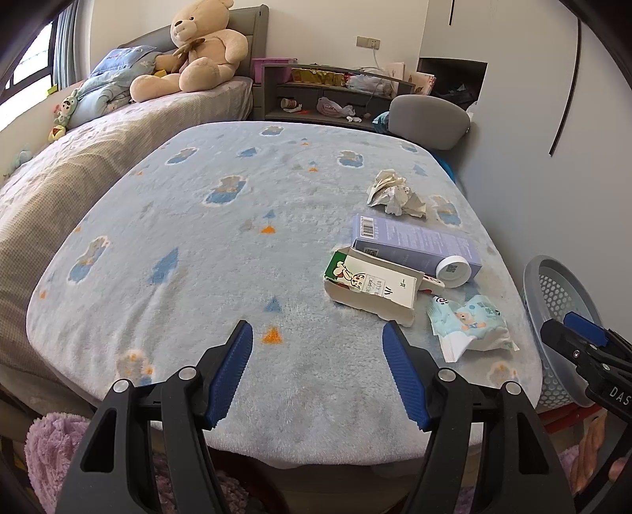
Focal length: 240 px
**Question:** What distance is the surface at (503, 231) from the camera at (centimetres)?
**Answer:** It's about 61.5 cm away.

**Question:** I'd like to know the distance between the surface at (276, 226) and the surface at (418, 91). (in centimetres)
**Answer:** The distance is about 166.4 cm.

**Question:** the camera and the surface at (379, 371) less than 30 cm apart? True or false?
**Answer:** true

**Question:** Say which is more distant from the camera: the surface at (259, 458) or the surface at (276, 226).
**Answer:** The surface at (276, 226) is further away.

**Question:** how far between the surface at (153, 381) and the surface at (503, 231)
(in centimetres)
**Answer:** Around 89.8 cm, point to point.

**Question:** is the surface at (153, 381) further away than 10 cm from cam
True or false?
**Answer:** true

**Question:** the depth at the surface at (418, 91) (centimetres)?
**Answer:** Around 121.6 cm.

